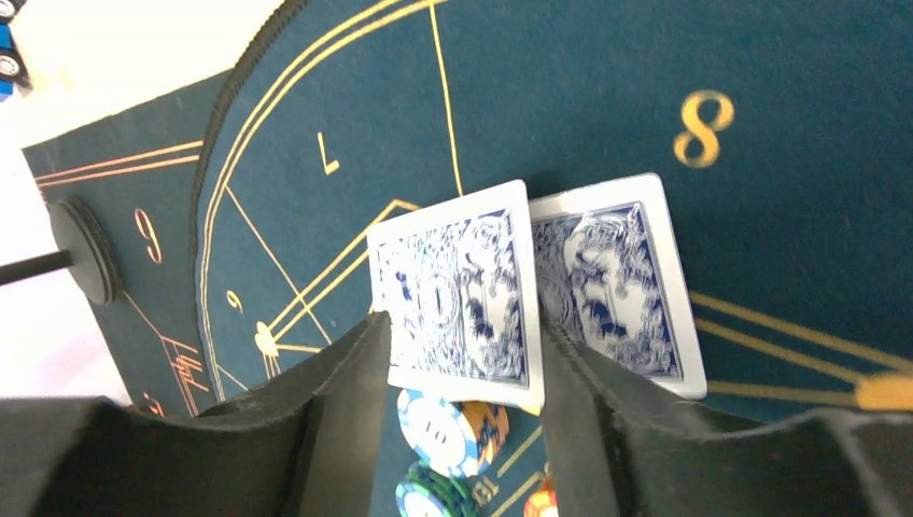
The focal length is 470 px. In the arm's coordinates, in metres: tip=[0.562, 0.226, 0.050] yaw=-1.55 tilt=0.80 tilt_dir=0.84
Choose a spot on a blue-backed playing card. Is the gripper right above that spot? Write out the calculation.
Blue-backed playing card: at (448, 252)
Spot straight below the gripper: (465, 343)
Error right in the picture ≈ -0.012 m
Error up in the picture ≈ 0.026 m
Picture right, in the arm's axes = (cos(yaw), sin(yaw)) = (cos(-1.55), sin(-1.55)) = (0.021, -1.000)
Picture up, in the arm's axes = (-sin(yaw), cos(yaw)) = (1.000, 0.021)
Move = error right × picture right + error up × picture up = -0.012 × (0.021, -1.000) + 0.026 × (1.000, 0.021) = (0.026, 0.013) m
New position = tip + move = (0.562, 0.226) + (0.026, 0.013) = (0.588, 0.239) m
Length of the move = √(0.026² + 0.013²) = 0.029 m
Lined up (within 0.02 m)? 0.029 ≥ 0.02, so no
